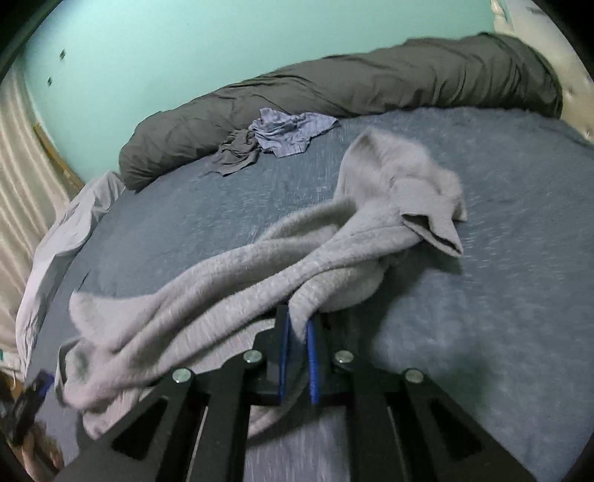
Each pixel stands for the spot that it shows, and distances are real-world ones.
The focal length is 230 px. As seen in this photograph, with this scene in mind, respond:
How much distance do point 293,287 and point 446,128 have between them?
53.4cm

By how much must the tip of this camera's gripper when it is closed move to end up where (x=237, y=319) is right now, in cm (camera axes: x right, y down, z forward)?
(-3.8, 0.4, 0.6)

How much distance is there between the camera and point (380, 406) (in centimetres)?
5.4

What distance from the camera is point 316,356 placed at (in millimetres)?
82

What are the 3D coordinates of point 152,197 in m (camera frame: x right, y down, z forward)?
(-0.496, -0.196, 0.650)

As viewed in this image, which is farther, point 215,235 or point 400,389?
point 215,235

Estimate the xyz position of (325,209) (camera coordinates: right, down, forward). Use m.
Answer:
(0.026, -0.040, 0.198)

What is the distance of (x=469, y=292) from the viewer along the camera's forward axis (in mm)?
187

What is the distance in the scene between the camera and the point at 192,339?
14.2 cm

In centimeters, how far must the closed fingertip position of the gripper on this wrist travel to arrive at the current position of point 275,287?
2.2

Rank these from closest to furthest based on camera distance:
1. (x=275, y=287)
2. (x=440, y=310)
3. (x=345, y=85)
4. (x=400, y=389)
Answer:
(x=400, y=389) → (x=275, y=287) → (x=440, y=310) → (x=345, y=85)

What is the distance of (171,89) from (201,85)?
0.552ft

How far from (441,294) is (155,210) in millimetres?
696

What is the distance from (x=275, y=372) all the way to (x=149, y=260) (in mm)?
449

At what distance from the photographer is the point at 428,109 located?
0.447 metres

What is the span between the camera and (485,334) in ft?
0.506

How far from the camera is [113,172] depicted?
89.1 cm

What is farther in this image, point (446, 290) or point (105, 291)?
point (105, 291)

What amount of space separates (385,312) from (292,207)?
224 mm

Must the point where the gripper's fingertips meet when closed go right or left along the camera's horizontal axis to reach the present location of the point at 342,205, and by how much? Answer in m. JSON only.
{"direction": "right", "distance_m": 0.040}

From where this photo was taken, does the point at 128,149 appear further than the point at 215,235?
Yes

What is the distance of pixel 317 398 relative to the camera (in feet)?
0.212

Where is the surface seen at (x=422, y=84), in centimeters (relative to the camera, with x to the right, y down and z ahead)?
(33.1, -45.0, 40.6)

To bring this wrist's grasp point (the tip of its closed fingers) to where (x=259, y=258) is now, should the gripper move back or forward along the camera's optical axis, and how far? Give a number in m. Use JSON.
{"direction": "forward", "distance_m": 0.023}

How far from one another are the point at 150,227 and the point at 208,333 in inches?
19.88

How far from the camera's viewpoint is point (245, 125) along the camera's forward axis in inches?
22.65

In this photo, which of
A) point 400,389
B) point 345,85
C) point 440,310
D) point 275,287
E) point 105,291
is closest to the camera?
point 400,389
